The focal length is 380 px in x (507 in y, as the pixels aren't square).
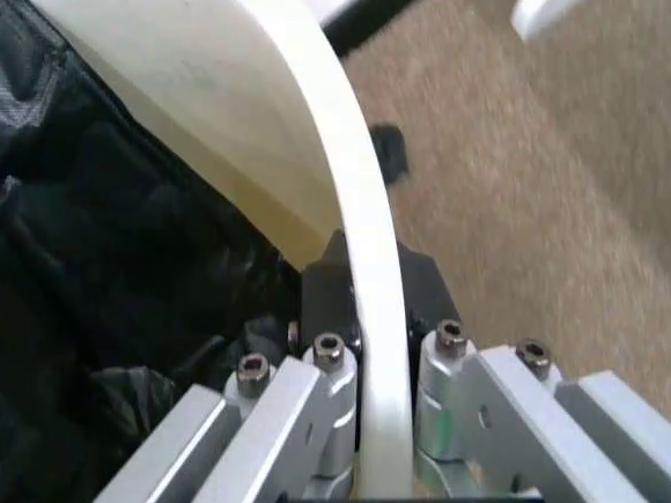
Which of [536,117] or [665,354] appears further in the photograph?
[536,117]

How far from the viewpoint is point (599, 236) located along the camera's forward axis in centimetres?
35.8

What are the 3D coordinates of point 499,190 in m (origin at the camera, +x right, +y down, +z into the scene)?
(0.167, -0.047, 0.393)

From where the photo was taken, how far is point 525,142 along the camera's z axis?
0.40 m

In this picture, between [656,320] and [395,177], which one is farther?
[395,177]

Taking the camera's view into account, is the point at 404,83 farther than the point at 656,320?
Yes

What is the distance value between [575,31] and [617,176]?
0.13m

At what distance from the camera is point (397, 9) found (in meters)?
0.46

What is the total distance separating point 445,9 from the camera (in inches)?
17.99

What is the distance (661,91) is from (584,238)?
0.433 ft

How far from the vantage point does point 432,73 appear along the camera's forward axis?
0.44 meters

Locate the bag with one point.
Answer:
[79,270]

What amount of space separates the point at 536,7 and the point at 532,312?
0.24m

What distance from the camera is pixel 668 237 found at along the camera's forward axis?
34.3 centimetres

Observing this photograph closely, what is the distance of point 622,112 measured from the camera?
37.8 centimetres

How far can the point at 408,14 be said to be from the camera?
46.9 centimetres

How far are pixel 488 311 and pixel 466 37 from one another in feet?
0.79

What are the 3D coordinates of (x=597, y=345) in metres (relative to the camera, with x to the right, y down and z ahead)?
(0.229, 0.061, 0.338)
